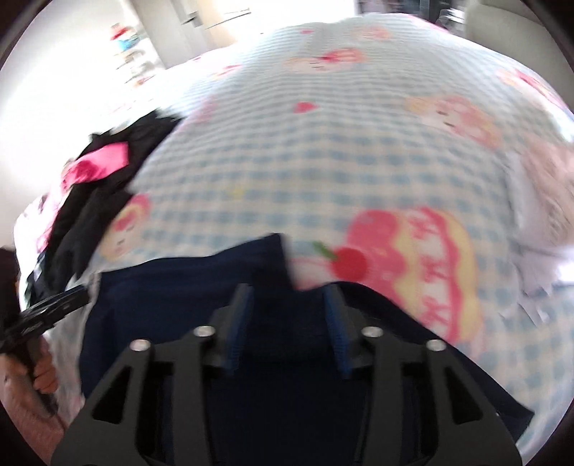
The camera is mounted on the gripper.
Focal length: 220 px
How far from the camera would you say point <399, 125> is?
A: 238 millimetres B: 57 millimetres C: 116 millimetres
A
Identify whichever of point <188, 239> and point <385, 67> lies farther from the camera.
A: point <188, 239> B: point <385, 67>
B
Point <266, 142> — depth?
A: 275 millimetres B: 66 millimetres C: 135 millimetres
A
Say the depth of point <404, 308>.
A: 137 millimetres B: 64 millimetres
A
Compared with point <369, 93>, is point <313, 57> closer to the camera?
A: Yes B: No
B
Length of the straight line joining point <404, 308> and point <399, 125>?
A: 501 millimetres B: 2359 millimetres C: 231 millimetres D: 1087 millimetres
C
